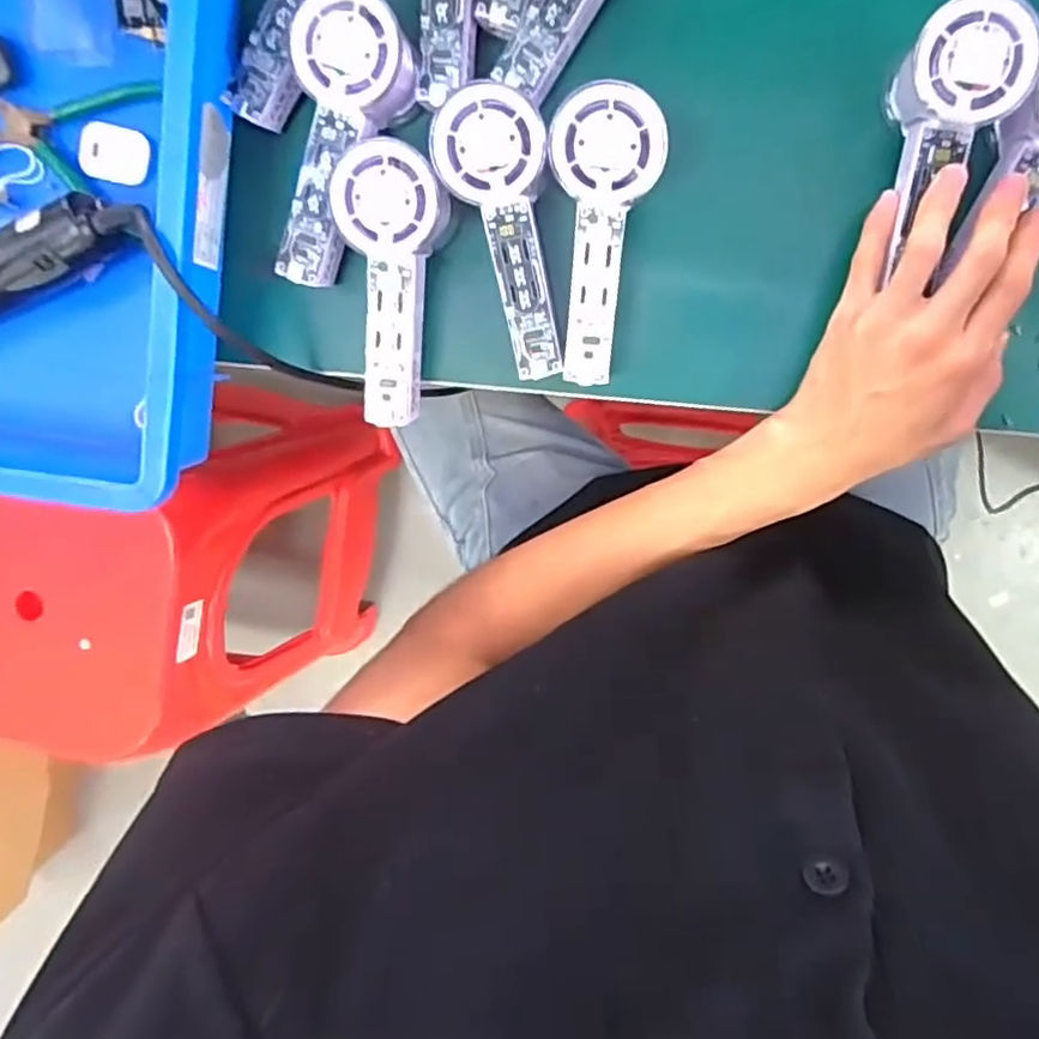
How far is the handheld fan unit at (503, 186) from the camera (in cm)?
39.2
